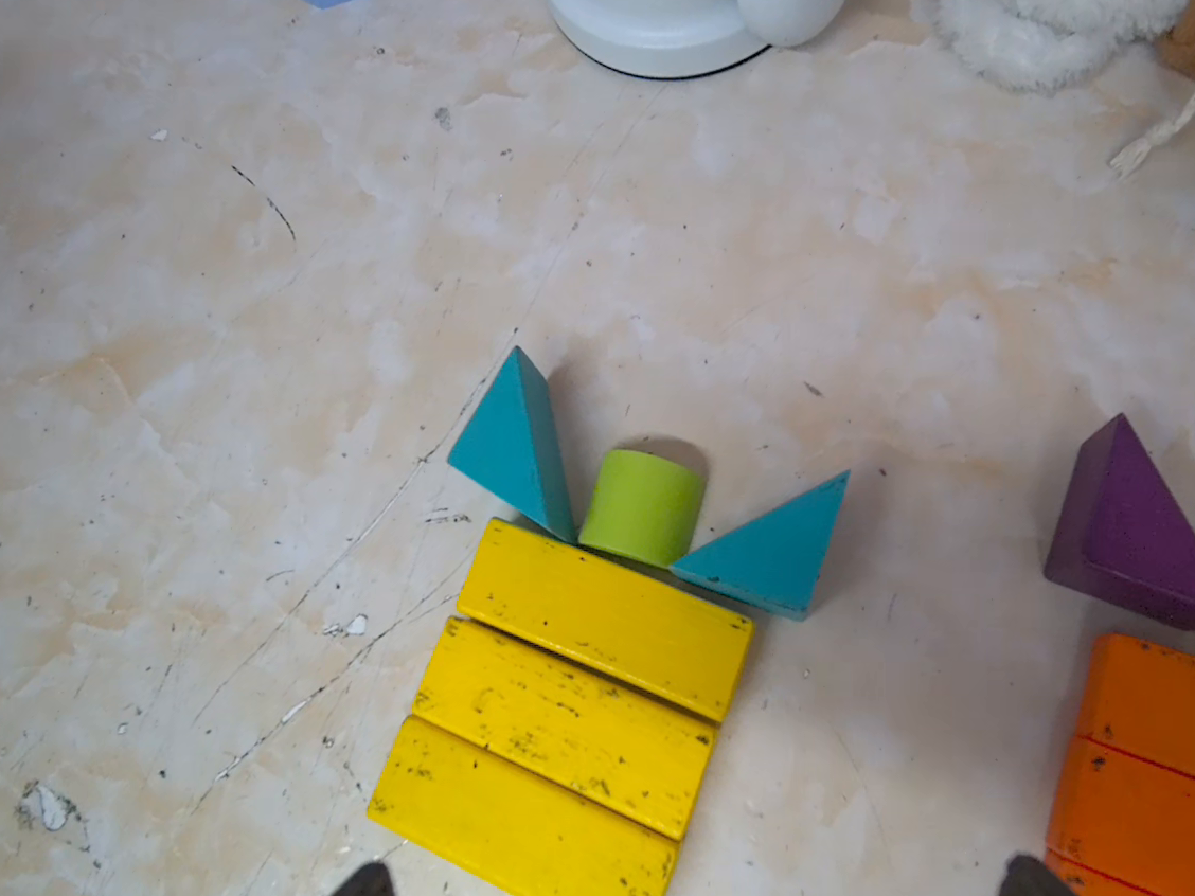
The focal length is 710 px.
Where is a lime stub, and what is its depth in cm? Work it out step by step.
Location: (642, 505)
Edge pixels: (593, 491), (696, 524)
Span in the image = sqrt((696 - 593)^2 + (524 - 491)^2) = 108 px
Real span: about 3.4 cm
Distance from the camera = focal length * real span / span in the image = 710 * 3.4 / 108 = 22.4 cm
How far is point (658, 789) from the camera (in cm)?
20.3
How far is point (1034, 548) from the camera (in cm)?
21.8
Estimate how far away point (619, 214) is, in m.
0.262
